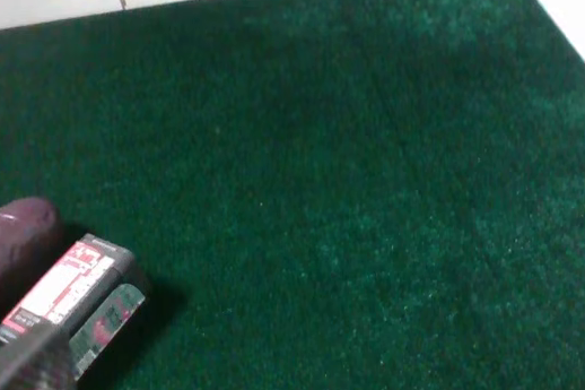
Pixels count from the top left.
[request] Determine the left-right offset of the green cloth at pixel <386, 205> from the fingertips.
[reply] Right by 5 cm
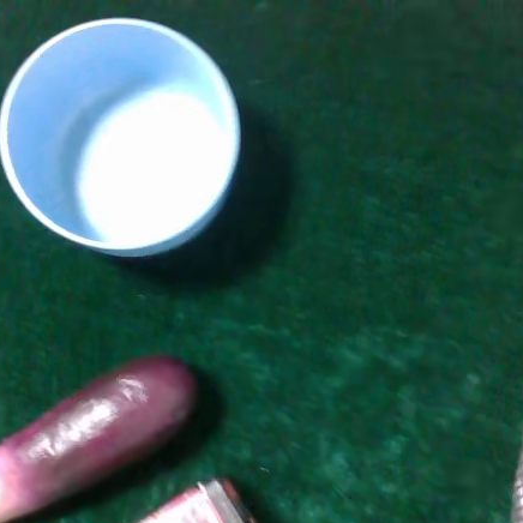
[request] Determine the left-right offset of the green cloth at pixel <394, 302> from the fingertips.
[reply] Right by 9 cm
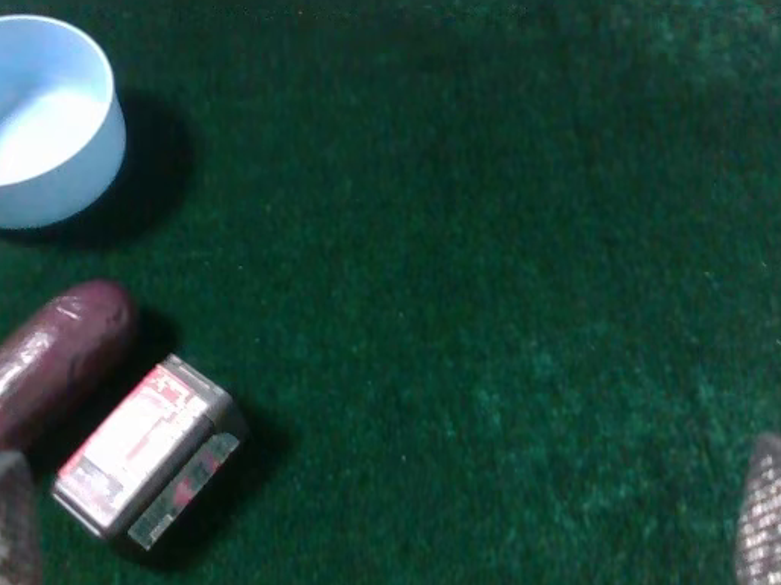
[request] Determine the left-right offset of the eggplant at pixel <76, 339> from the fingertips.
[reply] Left by 13 cm
